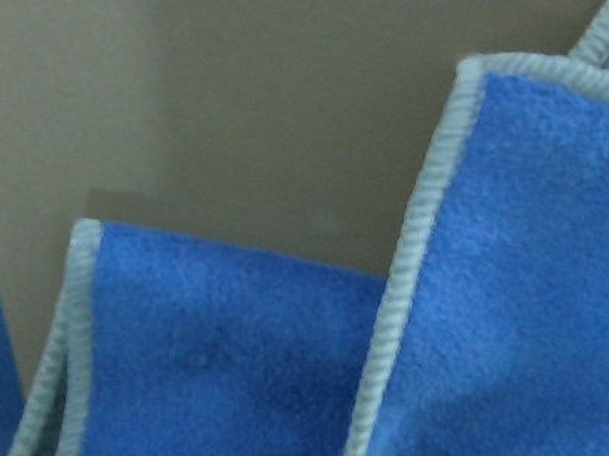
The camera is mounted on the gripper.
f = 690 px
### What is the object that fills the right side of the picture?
It is a blue cloth with a pale stitched border.

### What's the camera's distance to the towel near (551, 318) (mm)? Roughly is fine. Tell me briefly.
Looks like 152 mm.

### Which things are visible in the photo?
Blue cloths with pale edging are visible on a plain grey-brown surface.

### The towel near (551, 318) from pixel (262, 54), distance (mm)? Roughly is fine. Answer in a sentence.
It comes to 85 mm.

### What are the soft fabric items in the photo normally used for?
They are normally used for wiping, cleaning or drying.

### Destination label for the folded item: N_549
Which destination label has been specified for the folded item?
The specified destination label is N_549.

